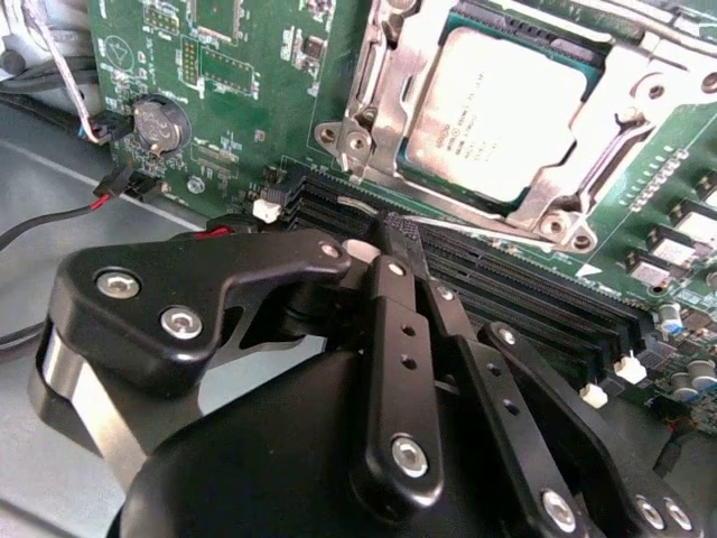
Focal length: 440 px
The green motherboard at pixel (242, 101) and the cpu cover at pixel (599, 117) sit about twelve centimetres from each other.
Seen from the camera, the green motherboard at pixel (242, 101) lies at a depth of sixteen centimetres.
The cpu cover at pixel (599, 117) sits twelve centimetres from the camera.
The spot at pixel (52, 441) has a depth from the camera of thirteen centimetres.
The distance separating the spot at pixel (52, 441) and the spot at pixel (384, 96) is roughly fourteen centimetres.
